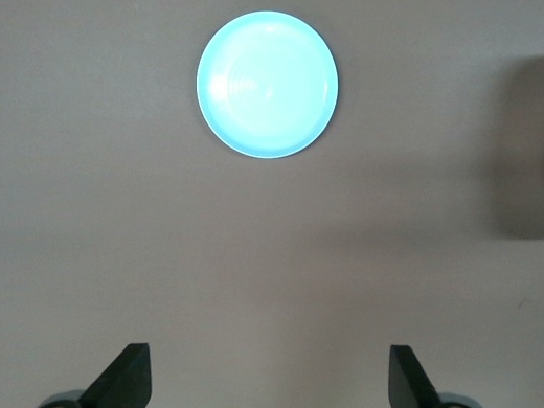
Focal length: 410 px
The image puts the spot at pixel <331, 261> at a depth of 0.600 m.
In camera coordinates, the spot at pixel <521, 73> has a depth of 0.533 m.
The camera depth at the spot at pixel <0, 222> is 0.614 m.
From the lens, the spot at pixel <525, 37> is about 0.524 m away.
